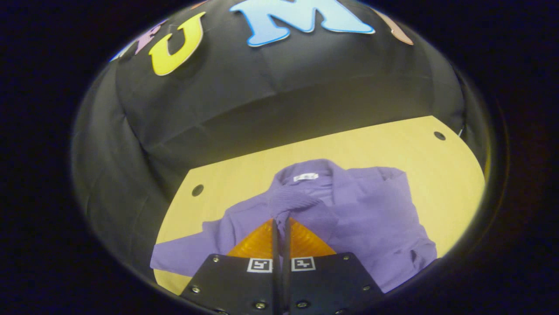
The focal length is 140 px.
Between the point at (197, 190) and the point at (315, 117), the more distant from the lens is the point at (315, 117).
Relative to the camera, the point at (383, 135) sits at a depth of 27.7 centimeters.
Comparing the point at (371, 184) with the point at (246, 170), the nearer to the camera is the point at (371, 184).
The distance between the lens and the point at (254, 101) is 36.7 centimeters.
